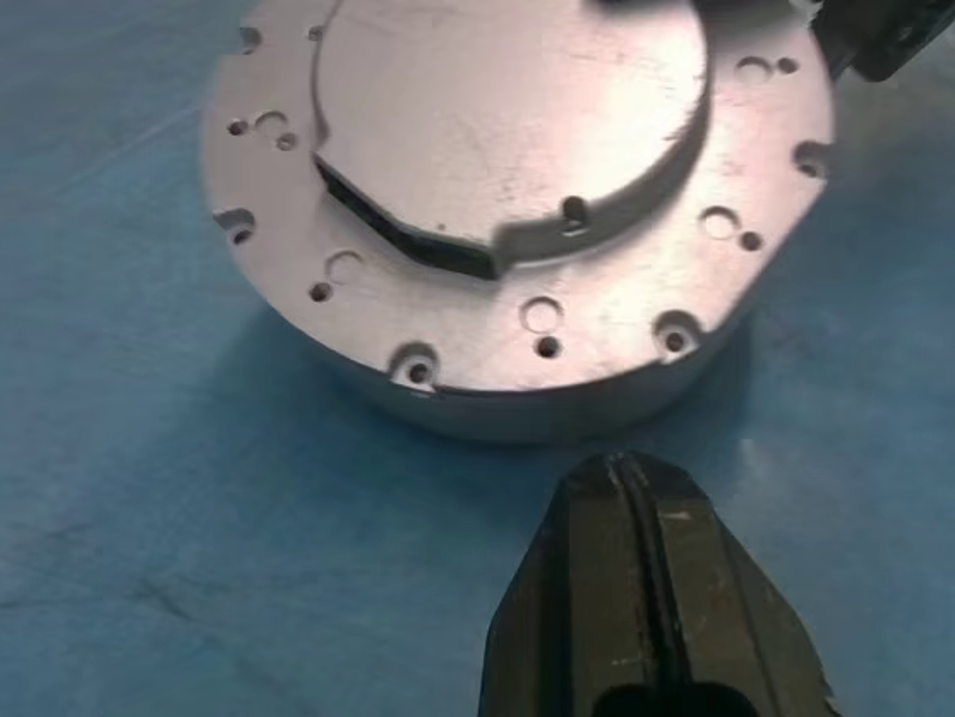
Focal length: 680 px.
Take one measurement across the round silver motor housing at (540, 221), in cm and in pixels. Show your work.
Real size ≈ 8.5 cm
Edges: (216, 221), (798, 221)
Size in the image = 798 - 216 = 582 px
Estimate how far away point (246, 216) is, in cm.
10.0
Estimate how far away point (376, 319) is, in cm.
9.3
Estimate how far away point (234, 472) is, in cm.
10.9
